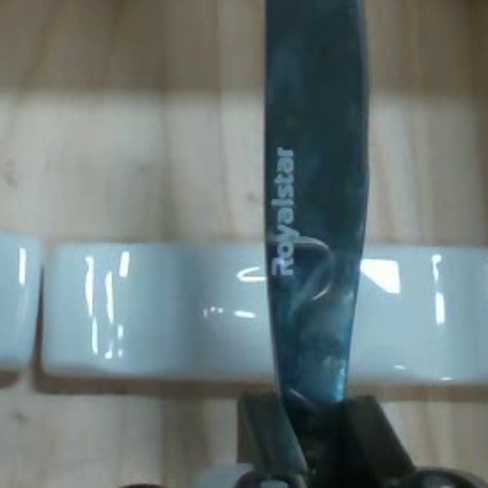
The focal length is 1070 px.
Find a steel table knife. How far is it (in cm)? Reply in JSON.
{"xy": [313, 174], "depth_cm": 17.7}
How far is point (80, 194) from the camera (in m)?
0.258
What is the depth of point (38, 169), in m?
0.260
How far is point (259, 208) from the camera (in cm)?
25.9
